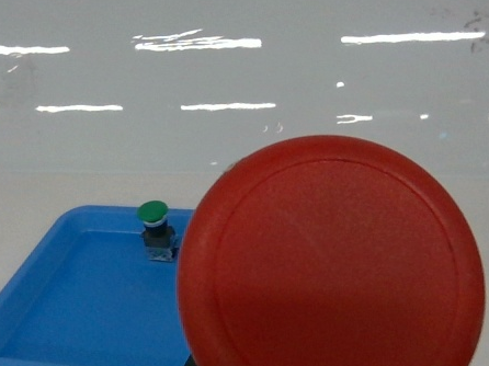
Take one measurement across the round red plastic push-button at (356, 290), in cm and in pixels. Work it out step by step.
Actual size ~ 4.4 cm
Edge pixels: (177, 290), (485, 290)
Apparent size = 485 - 177 = 308 px
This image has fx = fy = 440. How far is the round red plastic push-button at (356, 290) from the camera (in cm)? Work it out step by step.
Distance = focal length * actual size / apparent size = 440 * 4.4 / 308 = 6.3 cm
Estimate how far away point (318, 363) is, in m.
0.06
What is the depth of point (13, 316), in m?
0.50
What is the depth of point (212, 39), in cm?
68.7
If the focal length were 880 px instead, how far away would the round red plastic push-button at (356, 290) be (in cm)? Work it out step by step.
Distance = focal length * actual size / apparent size = 880 * 4.4 / 308 = 12.6 cm
